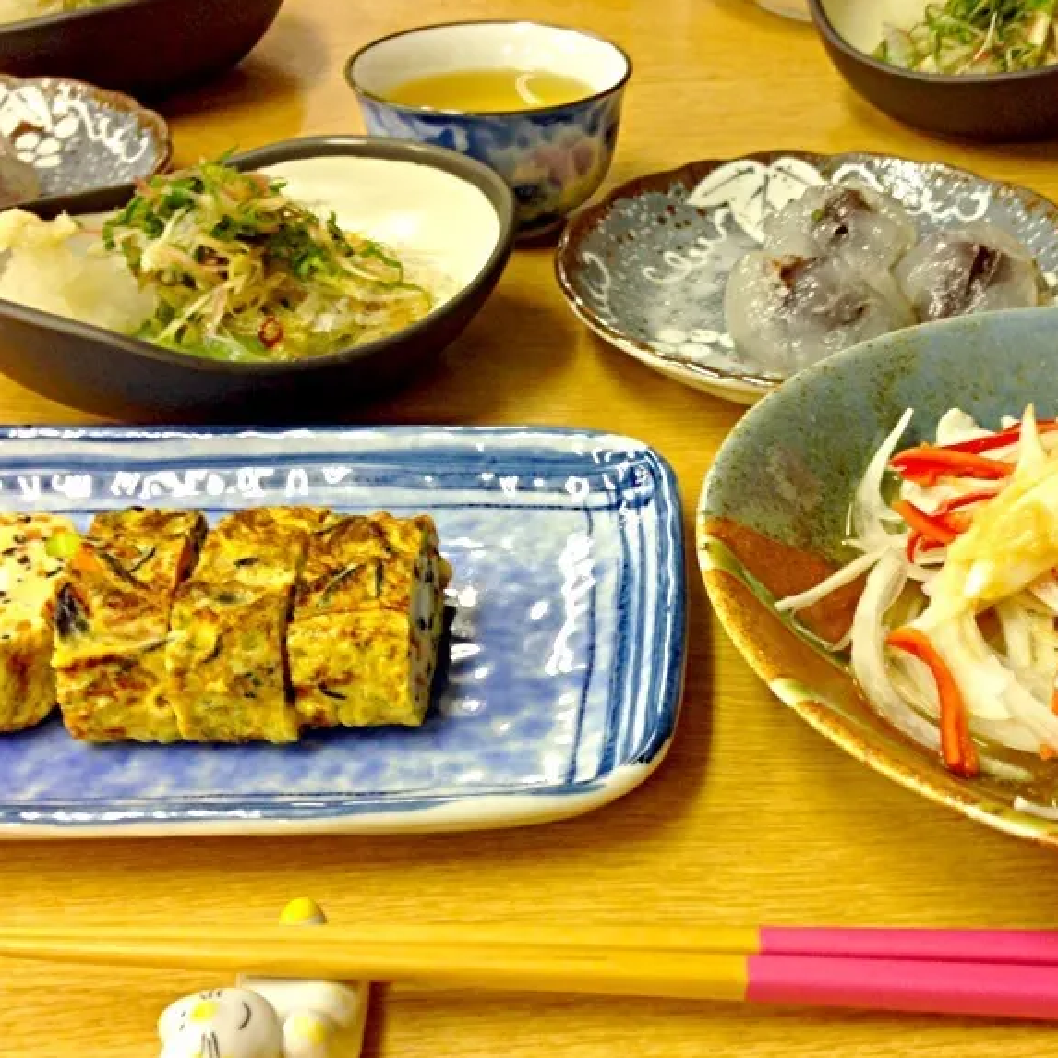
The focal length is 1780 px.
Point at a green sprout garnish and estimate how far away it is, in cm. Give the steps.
Location: (257, 270)
Opposite edges: (102, 226), (420, 318)
Size in the image = √((420 − 102)² + (318 − 226)²) = 331 px
Actual size ≈ 8.3 cm
Depth = focal length × actual size / size in the image = 1780 × 8.3 / 331 = 44.6 cm
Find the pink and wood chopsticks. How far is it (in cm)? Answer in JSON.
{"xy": [772, 968], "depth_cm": 31.3}
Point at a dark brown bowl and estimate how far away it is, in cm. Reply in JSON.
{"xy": [204, 379], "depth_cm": 41.1}
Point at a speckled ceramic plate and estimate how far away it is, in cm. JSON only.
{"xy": [722, 216], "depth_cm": 51.2}
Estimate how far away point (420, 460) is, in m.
0.414
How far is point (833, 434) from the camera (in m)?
0.394
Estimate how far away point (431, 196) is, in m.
0.489
